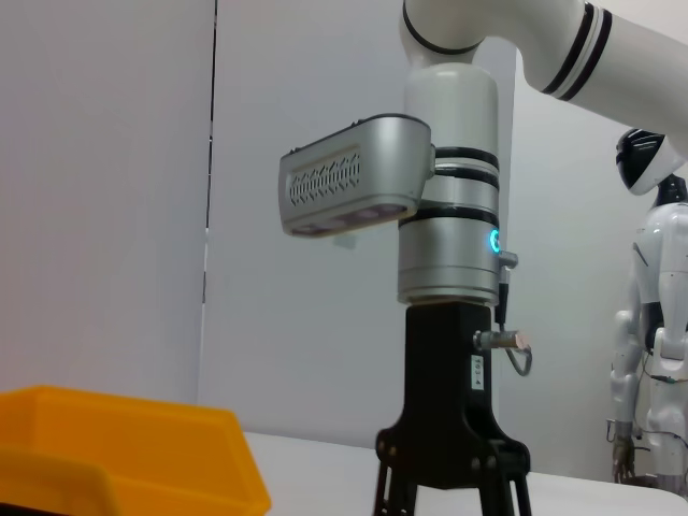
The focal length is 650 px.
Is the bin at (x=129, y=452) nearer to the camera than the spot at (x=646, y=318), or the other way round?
the bin at (x=129, y=452)

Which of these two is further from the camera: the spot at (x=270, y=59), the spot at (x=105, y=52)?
the spot at (x=270, y=59)

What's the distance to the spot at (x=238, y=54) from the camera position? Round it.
90 cm

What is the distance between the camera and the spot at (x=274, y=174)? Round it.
88 cm

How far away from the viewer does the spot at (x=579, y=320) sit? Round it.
254 cm

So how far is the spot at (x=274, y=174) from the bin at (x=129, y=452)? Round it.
47 cm

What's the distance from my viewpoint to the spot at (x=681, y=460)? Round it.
169 cm

